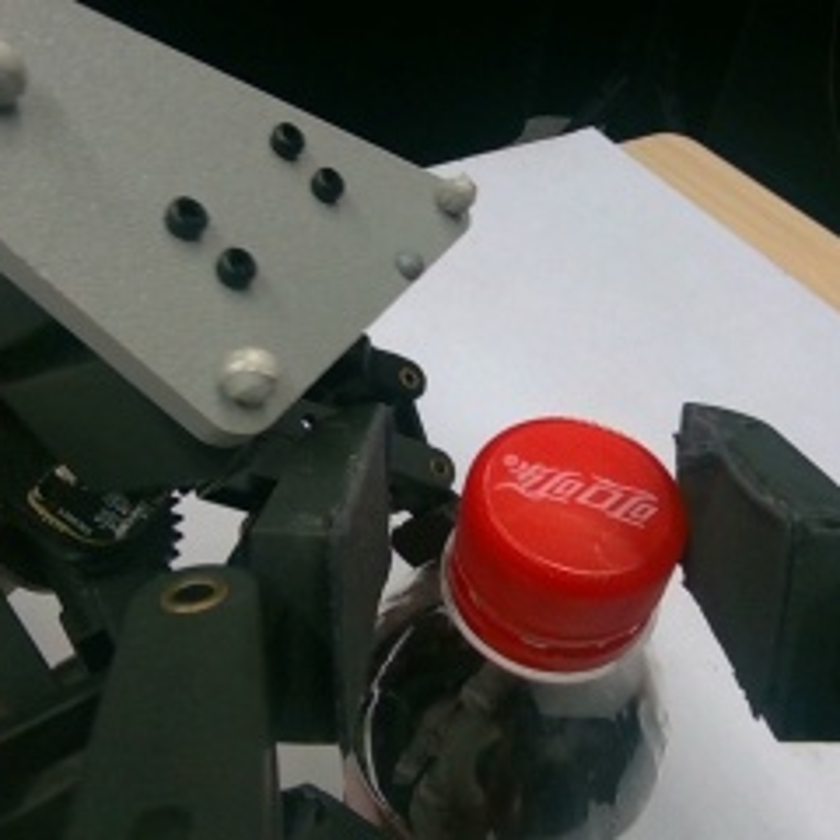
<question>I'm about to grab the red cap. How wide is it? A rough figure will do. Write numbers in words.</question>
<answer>Twenty-seven millimetres.</answer>
